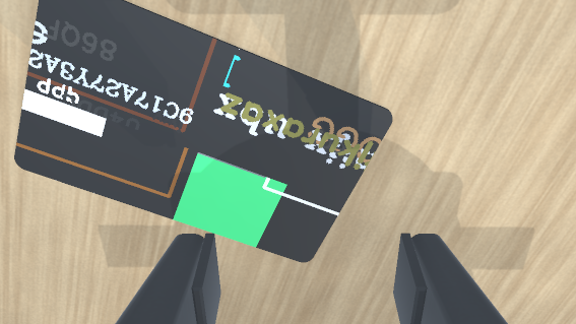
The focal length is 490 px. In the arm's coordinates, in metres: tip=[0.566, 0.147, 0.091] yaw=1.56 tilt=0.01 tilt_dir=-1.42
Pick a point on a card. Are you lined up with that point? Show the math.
Card: at (188, 123)
Going straight down, the gripper lands at: (306, 194)
Error right in the image ≈ -0.030 m
Error up in the image ≈ 0.022 m
Image right, in the arm's axes = (cos(yaw), sin(yaw)) = (cos(1.56), sin(1.56)) = (0.011, 1.000)
Image up, in the arm's axes = (-sin(yaw), cos(yaw)) = (-1.000, 0.011)
Move = error right × image right + error up × image up = -0.030 × (0.011, 1.000) + 0.022 × (-1.000, 0.011) = (-0.022, -0.030) m
New position = tip + move = (0.566, 0.147) + (-0.022, -0.030) = (0.544, 0.117) m
Distance to move = √((-0.022)² + (-0.030)²) = 0.037 m
Lined up (within 0.02 m)? 0.037 ≥ 0.02, so no
